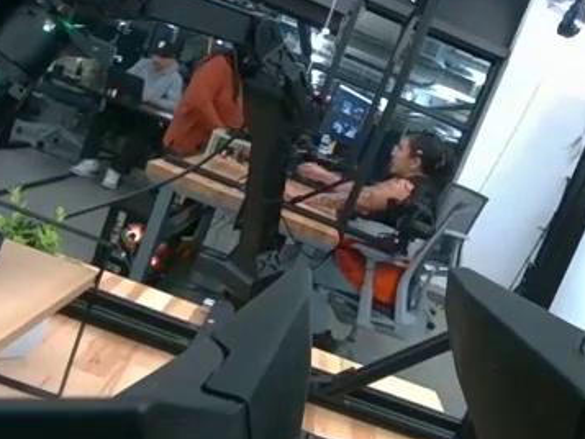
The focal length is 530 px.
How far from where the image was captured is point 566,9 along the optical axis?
3766mm

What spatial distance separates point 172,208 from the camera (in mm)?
2135

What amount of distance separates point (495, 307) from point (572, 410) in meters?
0.025

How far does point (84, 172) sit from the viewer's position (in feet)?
13.212

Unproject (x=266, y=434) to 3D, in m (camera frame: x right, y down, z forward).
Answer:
(-0.003, 0.027, 0.068)

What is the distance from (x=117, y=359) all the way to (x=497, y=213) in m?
3.660

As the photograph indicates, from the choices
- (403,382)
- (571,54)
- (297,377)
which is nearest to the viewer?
(297,377)

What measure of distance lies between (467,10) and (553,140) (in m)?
1.302

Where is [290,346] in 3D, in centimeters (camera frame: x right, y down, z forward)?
(0.0, 1.9, 8.0)

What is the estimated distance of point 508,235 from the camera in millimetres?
3844

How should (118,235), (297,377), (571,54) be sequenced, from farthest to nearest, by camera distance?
(571,54) > (118,235) > (297,377)

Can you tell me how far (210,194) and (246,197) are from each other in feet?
4.309

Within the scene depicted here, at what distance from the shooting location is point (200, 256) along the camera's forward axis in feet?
9.436

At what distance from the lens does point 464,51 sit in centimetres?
421.4

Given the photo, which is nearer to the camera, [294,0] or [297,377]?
[297,377]

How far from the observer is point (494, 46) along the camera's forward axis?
414.9 cm

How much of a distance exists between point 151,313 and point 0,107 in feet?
1.495

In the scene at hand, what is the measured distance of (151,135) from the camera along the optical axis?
393.6 cm

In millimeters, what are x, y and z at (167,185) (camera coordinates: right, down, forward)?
(-457, -126, 2006)

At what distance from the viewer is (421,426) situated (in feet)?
2.497

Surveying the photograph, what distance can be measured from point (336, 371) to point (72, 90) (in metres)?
3.764

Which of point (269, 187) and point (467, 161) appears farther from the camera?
point (467, 161)

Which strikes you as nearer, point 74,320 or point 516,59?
point 74,320
